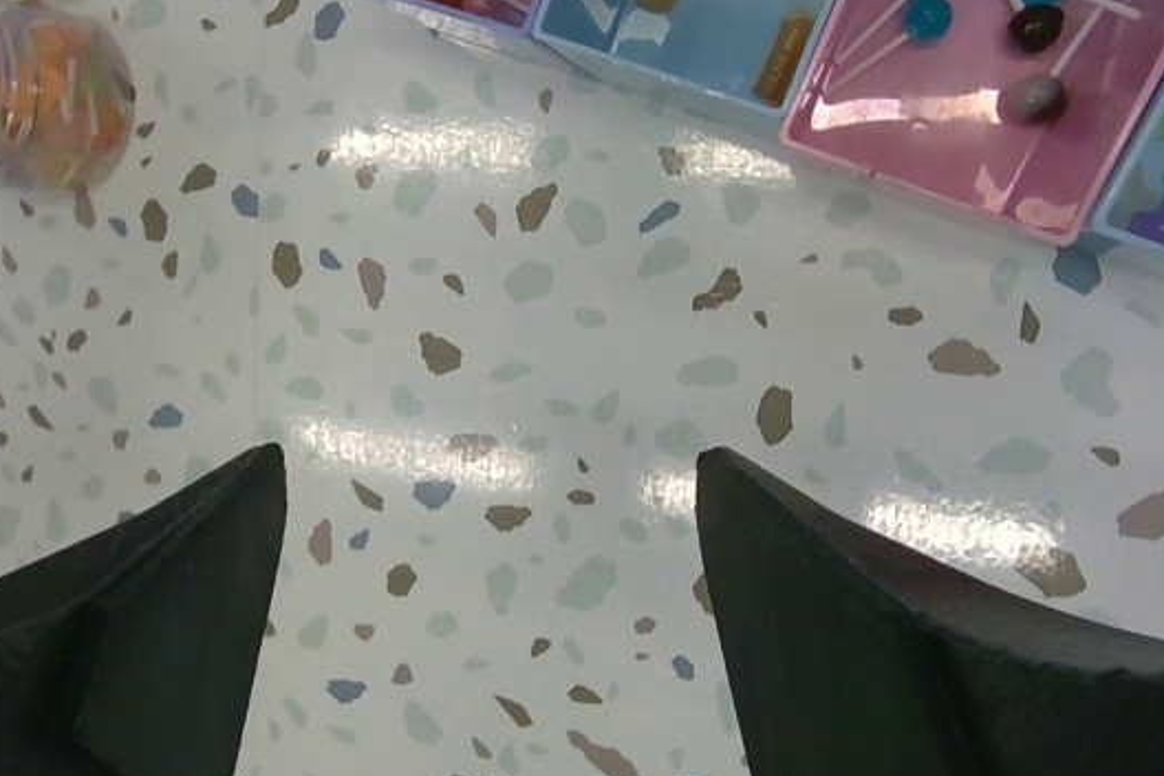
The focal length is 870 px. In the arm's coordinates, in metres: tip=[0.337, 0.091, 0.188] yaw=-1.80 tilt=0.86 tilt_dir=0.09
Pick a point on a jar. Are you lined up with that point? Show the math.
Jar: pixel (5, 62)
Going straight down, the gripper lands at: (665, 376)
Gap right in the image ~ -0.254 m
Gap up in the image ~ 0.124 m
Image right, in the arm's axes = (cos(yaw), sin(yaw)) = (cos(-1.80), sin(-1.80)) = (-0.227, -0.974)
Image up, in the arm's axes = (-sin(yaw), cos(yaw)) = (0.974, -0.227)
Move = gap right * image right + gap up * image up = -0.254 * (-0.227, -0.974) + 0.124 * (0.974, -0.227) = (0.178, 0.219) m
New position = tip + move = (0.337, 0.091) + (0.178, 0.219) = (0.515, 0.310) m
Length of the move = sqrt(0.178**2 + 0.219**2) = 0.282 m
Lined up (within 0.02 m)? 0.282 >= 0.02, so no
